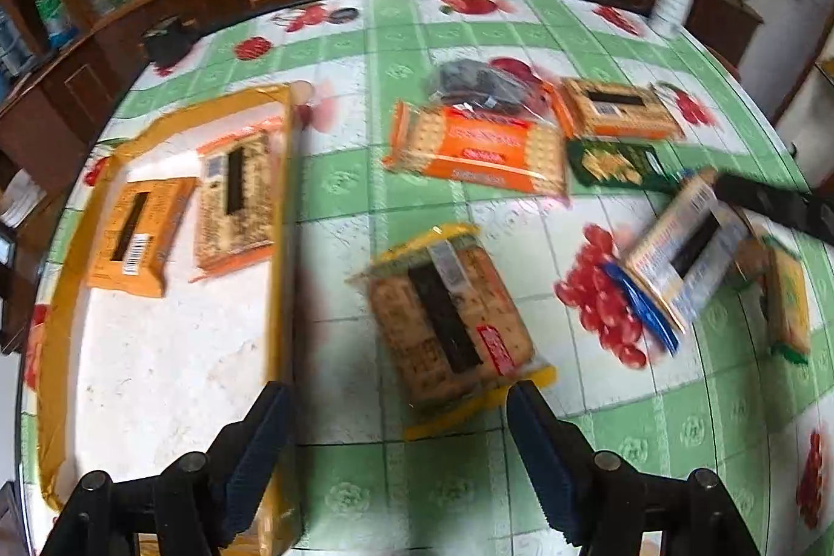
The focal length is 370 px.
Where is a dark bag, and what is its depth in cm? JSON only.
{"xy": [479, 79], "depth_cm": 22.5}
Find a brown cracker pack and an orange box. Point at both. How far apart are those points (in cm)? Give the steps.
Brown cracker pack: pixel (454, 328), depth ≈ 17.1 cm
Orange box: pixel (618, 110), depth ≈ 22.8 cm
Difference in the image plane ≈ 21.2 cm
Depth difference = 22.8 - 17.1 = 5.7 cm
Straight-line distance = √(difference in the image plane² + depth difference²) = √(21.2² + 5.7²) = 22.0 cm
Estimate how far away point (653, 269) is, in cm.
17.0
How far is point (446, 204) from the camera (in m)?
0.22
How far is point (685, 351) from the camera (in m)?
0.17
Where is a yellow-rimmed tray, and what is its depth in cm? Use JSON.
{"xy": [282, 231], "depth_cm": 17.3}
